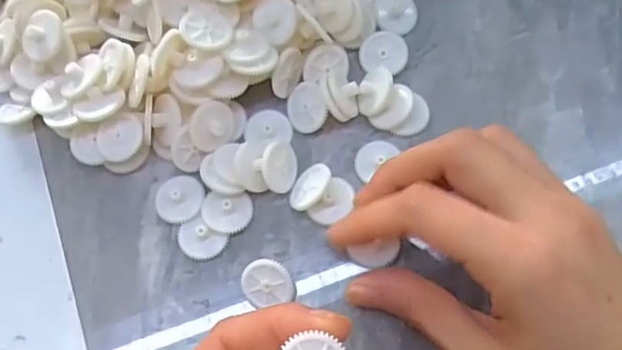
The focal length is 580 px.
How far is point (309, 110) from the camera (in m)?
0.260
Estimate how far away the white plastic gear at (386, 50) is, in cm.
27.1
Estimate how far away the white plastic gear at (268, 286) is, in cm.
24.2
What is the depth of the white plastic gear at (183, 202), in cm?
25.5
